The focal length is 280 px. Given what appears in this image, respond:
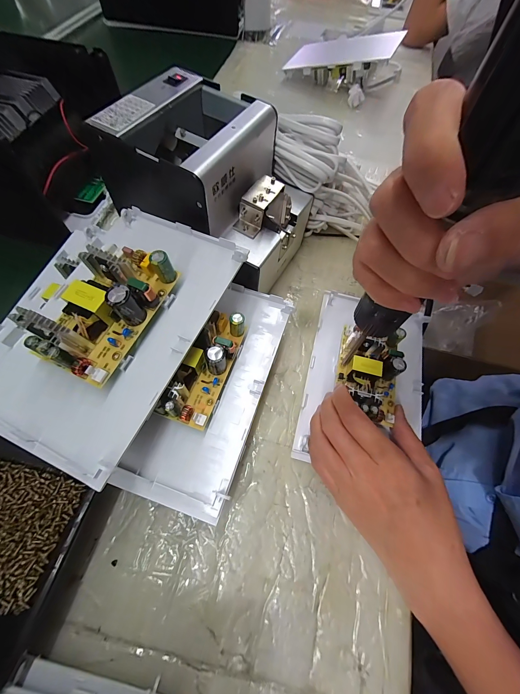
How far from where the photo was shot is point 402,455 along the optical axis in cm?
21.1

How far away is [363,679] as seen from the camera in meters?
0.197

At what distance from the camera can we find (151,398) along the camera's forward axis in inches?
7.32

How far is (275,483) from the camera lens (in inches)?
9.89

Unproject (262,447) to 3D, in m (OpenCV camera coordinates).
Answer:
(0.002, 0.095, 0.263)

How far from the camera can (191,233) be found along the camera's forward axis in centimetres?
24.1

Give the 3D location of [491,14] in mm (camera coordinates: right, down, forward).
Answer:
(459, -658, 549)

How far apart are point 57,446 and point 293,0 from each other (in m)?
1.115

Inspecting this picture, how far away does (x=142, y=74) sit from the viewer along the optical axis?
75.5cm

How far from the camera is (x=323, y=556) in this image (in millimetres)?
229

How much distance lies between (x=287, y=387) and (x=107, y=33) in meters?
0.970

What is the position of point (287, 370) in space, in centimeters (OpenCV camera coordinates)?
(3.0, 2.5, 29.9)

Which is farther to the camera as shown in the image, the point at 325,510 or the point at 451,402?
the point at 451,402

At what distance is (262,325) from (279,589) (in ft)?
0.720

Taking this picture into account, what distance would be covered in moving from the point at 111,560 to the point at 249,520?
11.2 centimetres

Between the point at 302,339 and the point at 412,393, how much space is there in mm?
127

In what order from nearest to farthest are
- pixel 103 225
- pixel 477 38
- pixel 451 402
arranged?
pixel 103 225 → pixel 451 402 → pixel 477 38

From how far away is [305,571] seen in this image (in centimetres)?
22.4

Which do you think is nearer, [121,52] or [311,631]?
[311,631]

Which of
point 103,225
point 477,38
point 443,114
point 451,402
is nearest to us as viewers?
point 443,114

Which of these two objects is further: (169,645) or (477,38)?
(477,38)

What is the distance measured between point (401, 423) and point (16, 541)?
12.92 inches

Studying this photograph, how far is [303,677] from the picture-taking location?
7.83 inches
